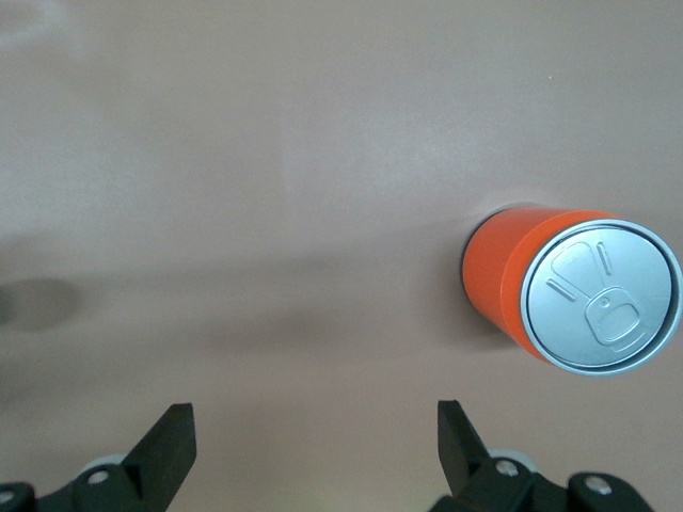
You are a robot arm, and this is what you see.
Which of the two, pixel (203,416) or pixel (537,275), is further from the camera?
Farther: pixel (203,416)
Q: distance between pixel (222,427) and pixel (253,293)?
Close to 232 mm.
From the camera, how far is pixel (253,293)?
636 mm from the camera.
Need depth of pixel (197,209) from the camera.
Estimated at 619 mm.
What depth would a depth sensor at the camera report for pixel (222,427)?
It's about 672 mm away.
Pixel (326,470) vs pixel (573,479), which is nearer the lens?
Pixel (573,479) is nearer.
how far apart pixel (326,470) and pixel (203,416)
Estimated: 221 mm.
